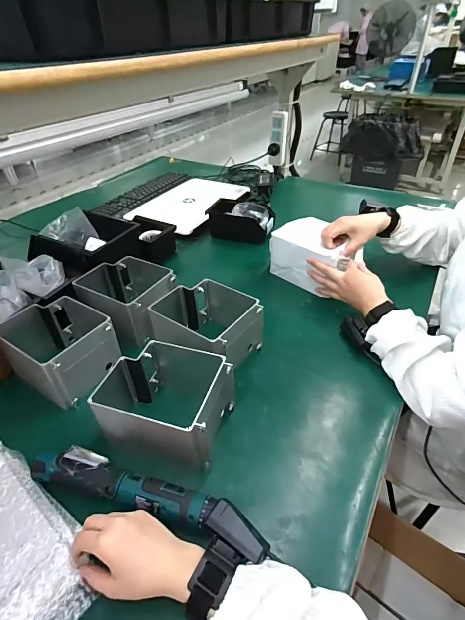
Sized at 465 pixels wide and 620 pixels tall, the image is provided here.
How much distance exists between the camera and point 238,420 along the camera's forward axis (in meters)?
0.550

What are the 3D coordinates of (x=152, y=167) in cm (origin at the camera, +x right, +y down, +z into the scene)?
(-32.6, -58.2, 145.3)

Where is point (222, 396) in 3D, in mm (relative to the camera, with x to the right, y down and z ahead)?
(-16, 135, 552)

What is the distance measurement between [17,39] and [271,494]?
2.162 feet

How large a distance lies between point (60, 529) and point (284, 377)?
37.7 centimetres

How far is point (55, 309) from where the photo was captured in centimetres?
62.8

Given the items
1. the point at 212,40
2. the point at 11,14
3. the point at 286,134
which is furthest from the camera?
the point at 286,134

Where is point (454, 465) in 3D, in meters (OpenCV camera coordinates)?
(0.422, 0.295, 0.677)

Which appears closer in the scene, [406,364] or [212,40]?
[406,364]

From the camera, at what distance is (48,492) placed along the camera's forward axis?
0.452 metres

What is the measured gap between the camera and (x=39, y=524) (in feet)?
1.359

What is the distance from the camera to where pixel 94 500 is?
1.426 ft

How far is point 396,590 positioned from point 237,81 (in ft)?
3.885

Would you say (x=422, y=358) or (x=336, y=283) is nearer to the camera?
(x=422, y=358)

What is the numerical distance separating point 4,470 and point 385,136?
9.296 ft

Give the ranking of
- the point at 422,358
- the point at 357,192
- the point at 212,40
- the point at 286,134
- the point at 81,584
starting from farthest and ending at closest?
the point at 357,192 → the point at 286,134 → the point at 212,40 → the point at 422,358 → the point at 81,584

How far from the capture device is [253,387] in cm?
59.8

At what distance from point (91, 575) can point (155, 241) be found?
0.665 meters

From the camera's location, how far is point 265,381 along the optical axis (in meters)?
0.608

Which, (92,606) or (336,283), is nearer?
(92,606)

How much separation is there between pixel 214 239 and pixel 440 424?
717mm

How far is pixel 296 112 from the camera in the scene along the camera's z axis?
1212 millimetres

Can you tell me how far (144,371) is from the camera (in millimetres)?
543
